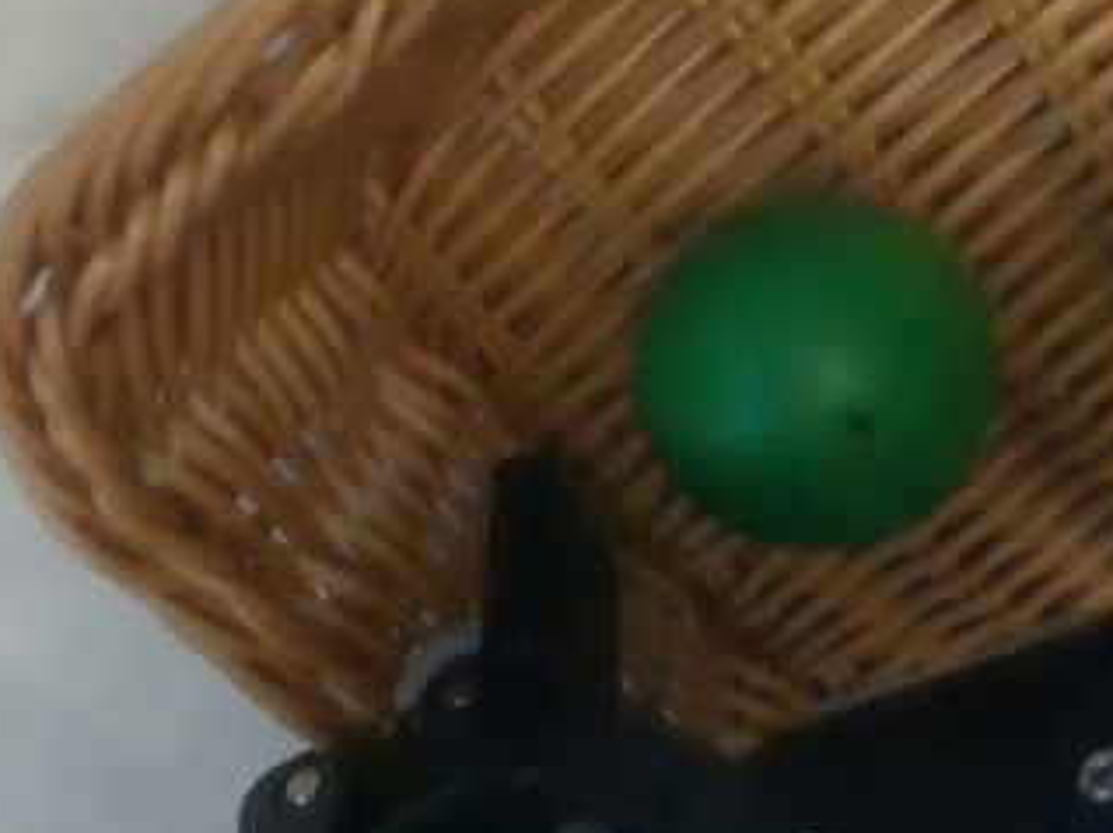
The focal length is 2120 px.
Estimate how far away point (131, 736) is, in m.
0.349
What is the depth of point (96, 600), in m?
0.334
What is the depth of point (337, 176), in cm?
26.3
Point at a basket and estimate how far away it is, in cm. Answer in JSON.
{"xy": [166, 390], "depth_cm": 25.0}
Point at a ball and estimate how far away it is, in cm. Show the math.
Pixel: (817, 365)
Opposite edges: (635, 371), (999, 371)
Size in pixels = 999 − 635 = 364 px
Actual size ≈ 4.5 cm
Distance = focal length × actual size / size in pixels = 2120 × 4.5 / 364 = 26.2 cm
